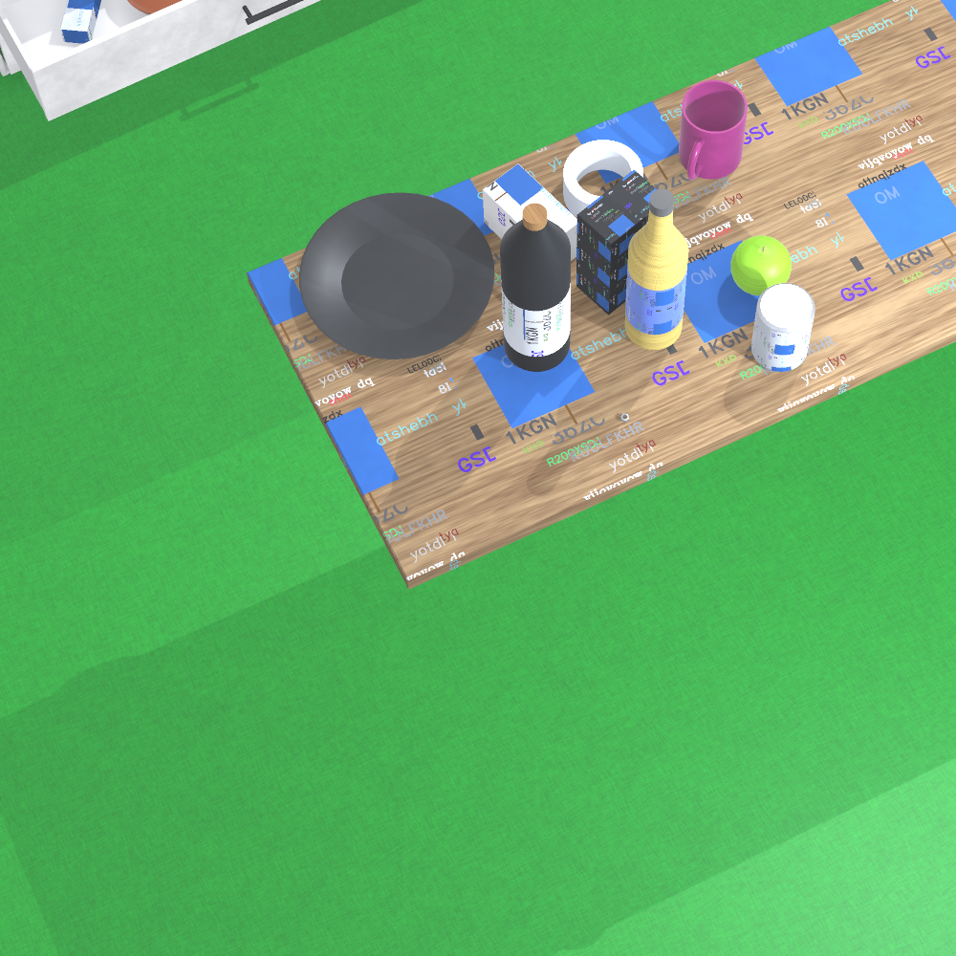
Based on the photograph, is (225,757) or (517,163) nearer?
(517,163)

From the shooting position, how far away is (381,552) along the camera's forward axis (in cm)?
379.8

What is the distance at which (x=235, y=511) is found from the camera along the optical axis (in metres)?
3.839

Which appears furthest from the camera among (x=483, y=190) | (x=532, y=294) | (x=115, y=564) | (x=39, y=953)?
(x=115, y=564)

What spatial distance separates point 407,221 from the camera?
3.260 metres

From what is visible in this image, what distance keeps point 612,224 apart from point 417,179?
3.669 ft

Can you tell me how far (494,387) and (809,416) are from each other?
899mm

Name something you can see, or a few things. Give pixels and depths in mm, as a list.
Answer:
- bottle (535, 291): 2977 mm
- plate (397, 275): 3227 mm

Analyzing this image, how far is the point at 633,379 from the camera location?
10.329 ft

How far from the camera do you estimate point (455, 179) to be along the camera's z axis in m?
4.116

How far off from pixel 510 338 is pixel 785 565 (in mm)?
849

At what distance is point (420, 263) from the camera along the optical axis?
10.613 ft

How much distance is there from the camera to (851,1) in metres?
4.263

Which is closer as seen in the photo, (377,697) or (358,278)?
(358,278)

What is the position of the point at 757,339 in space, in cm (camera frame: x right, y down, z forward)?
(36.3, -17.9, 310.8)

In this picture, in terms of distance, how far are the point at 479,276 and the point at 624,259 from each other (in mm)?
217

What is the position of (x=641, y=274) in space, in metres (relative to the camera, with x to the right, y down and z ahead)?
(0.206, -0.255, 3.013)

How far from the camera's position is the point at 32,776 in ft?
11.957
